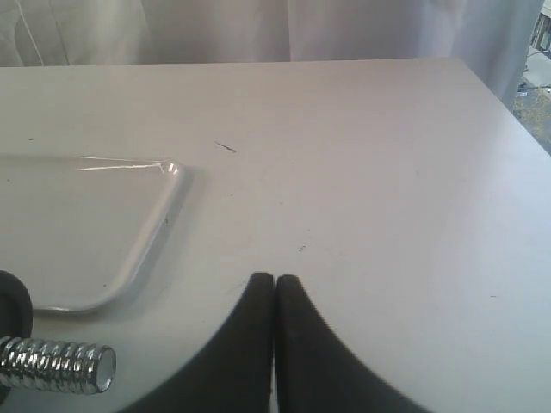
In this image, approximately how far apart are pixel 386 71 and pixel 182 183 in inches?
13.12

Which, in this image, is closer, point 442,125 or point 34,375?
point 34,375

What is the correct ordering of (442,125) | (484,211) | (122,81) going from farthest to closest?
(122,81)
(442,125)
(484,211)

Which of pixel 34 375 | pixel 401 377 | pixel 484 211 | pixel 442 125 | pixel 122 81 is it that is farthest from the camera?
pixel 122 81

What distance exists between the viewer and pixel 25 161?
0.476m

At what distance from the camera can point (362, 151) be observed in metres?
0.443

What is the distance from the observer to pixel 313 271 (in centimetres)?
32.4

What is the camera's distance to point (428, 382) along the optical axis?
0.814 ft

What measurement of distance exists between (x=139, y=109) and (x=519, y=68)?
0.569 m

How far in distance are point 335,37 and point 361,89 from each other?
0.131 meters

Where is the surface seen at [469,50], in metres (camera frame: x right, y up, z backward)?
(0.293, 0.208, -0.643)

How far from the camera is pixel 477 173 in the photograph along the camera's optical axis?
39.2cm

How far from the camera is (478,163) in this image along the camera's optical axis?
403 millimetres

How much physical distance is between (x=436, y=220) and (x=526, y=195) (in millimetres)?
82

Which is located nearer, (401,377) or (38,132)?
(401,377)

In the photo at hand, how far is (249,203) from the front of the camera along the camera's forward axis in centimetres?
39.8

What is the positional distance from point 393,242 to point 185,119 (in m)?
0.323

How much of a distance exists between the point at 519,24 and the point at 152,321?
0.638 m

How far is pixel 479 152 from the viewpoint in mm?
416

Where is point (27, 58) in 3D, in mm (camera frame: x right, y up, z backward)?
(-402, 213, -697)

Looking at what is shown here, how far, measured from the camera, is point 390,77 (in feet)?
1.878

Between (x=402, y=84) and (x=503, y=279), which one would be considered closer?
(x=503, y=279)

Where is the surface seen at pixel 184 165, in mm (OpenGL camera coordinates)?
(-97, 25, -460)
